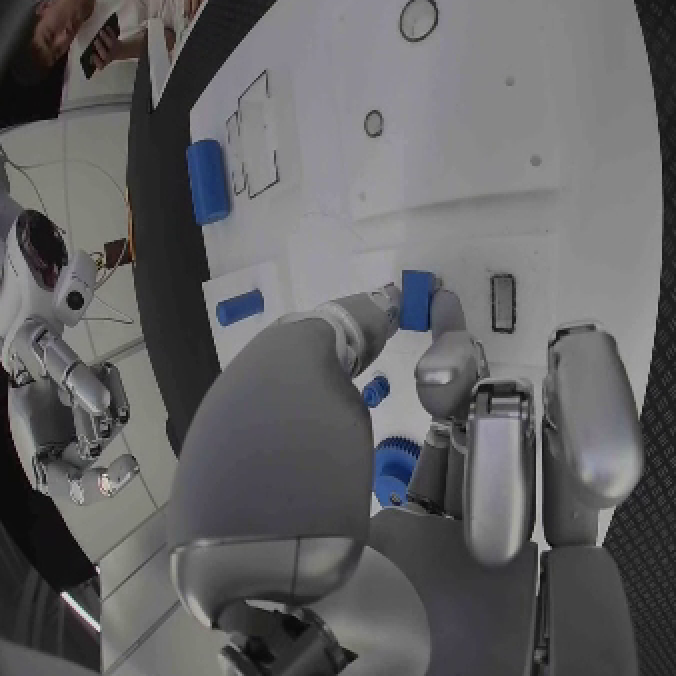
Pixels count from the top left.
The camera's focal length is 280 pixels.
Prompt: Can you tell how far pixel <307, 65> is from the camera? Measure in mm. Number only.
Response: 160

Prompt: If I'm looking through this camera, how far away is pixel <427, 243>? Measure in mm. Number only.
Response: 135

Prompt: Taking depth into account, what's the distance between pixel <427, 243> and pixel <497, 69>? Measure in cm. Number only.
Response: 7.9

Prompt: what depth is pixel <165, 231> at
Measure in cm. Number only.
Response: 45.3

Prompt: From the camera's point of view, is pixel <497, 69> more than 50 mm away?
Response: yes

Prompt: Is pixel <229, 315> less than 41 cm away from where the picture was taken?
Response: yes

